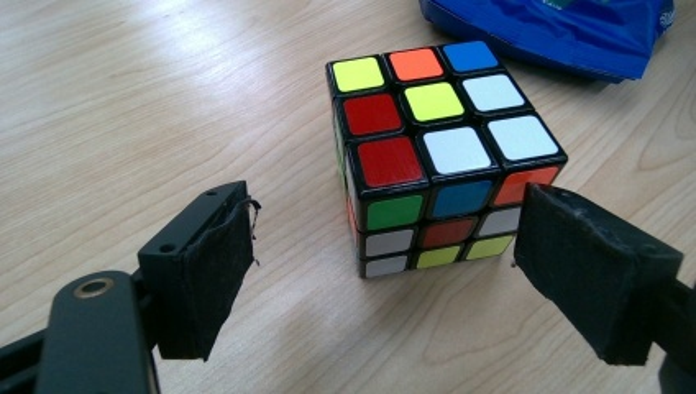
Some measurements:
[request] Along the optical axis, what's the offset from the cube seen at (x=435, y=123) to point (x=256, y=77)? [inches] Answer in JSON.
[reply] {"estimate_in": 4.6}
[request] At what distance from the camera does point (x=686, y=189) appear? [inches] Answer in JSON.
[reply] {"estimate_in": 5.8}
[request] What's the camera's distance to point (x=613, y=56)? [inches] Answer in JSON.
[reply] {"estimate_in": 6.7}
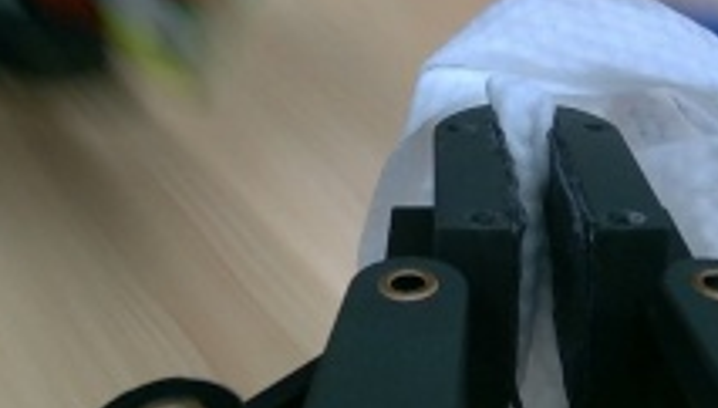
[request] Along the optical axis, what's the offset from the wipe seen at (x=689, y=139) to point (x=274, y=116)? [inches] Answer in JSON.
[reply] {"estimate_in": 5.5}
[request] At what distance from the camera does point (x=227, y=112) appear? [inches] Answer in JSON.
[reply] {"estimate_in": 9.7}
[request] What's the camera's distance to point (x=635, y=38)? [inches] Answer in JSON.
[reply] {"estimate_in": 4.6}
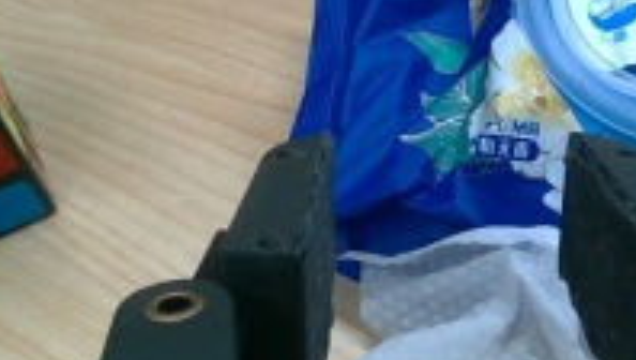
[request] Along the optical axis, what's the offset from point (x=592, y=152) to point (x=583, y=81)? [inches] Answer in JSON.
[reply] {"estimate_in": 3.0}
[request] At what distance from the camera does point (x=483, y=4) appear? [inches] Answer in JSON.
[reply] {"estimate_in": 8.4}
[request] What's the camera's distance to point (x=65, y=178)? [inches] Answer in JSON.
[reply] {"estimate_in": 8.8}
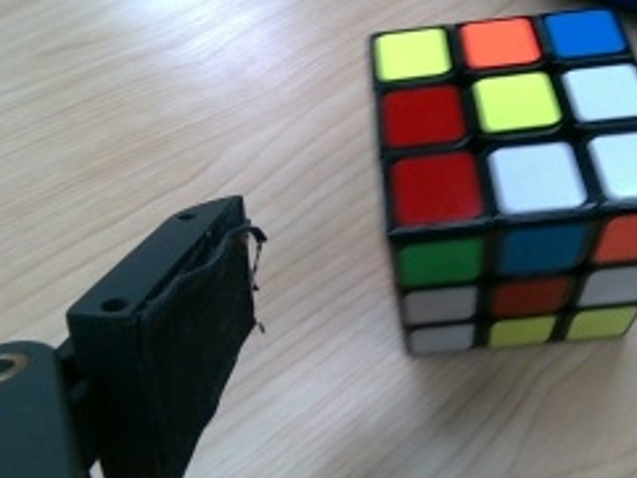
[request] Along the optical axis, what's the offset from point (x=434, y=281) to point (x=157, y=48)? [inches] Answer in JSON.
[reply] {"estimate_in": 4.7}
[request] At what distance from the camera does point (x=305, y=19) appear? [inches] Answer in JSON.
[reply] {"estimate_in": 8.8}
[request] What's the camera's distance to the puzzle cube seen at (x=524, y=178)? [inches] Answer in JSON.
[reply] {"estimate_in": 3.9}
